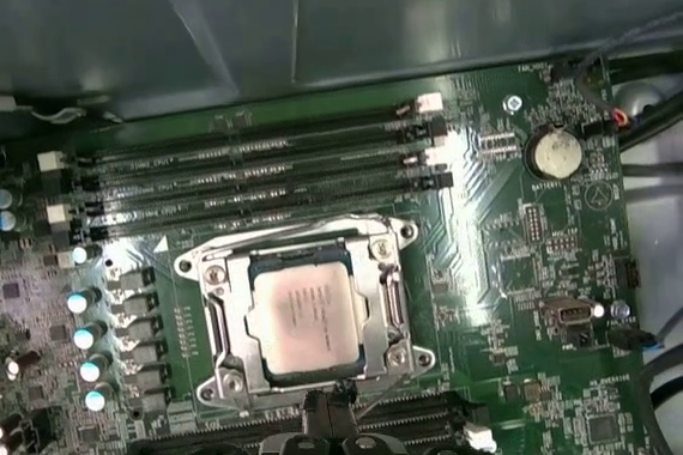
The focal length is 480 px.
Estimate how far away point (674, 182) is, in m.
0.220
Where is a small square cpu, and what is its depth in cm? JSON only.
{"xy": [306, 319], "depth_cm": 19.6}
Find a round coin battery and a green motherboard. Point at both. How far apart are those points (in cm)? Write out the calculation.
Round coin battery: pixel (554, 151), depth ≈ 19.7 cm
Green motherboard: pixel (514, 291), depth ≈ 20.6 cm
Difference in the image plane ≈ 6.1 cm
Depth difference = 20.6 − 19.7 = 0.9 cm
Total distance = √(difference in the image plane² + depth difference²) = √(6.1² + 0.9²) = 6.2 cm
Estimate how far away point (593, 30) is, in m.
0.174
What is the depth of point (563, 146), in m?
0.197
